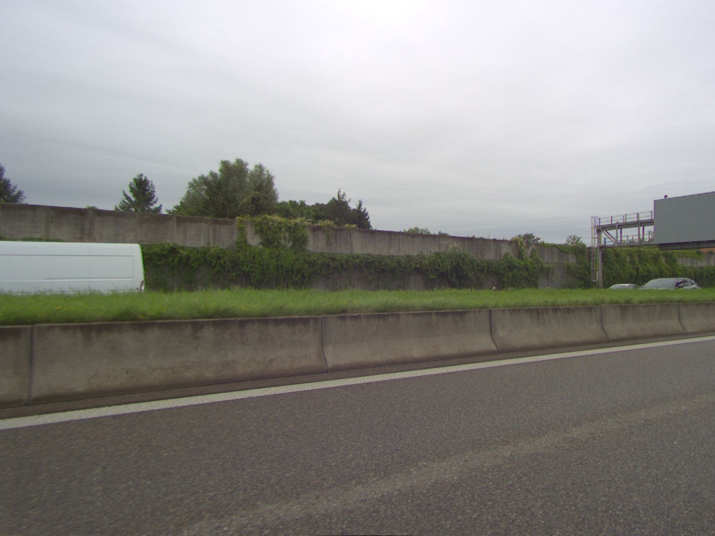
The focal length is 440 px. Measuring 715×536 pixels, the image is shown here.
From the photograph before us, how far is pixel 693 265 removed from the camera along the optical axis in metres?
63.7

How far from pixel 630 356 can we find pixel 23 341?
918cm

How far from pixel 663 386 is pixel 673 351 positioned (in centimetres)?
322

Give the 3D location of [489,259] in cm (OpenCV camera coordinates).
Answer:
(1435, -92, 4735)

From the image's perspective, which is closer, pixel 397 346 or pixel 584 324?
pixel 397 346

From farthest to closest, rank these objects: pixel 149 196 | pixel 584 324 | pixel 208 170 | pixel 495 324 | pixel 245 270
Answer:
pixel 208 170
pixel 149 196
pixel 245 270
pixel 584 324
pixel 495 324

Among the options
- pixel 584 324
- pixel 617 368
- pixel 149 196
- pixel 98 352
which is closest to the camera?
pixel 98 352

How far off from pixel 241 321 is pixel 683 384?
240 inches

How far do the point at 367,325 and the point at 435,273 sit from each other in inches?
1491

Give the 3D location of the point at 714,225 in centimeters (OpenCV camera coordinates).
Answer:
(3755, -427, 4521)

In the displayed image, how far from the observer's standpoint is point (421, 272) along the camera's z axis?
1702 inches

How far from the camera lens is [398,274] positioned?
41881 millimetres

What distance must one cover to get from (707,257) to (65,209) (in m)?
81.7

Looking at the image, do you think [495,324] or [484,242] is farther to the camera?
[484,242]

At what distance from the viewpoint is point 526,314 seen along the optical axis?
8863 millimetres

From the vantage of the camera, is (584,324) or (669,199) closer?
(584,324)

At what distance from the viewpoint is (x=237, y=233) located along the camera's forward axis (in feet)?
115

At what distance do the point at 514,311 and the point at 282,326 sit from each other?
4.81 m

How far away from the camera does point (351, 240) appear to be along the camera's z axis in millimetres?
40296

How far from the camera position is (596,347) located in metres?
8.69

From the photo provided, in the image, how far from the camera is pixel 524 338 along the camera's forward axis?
8647 millimetres

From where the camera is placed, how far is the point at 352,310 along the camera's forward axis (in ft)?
23.7

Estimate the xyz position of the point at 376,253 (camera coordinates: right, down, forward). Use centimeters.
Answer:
(176, -125, 4061)
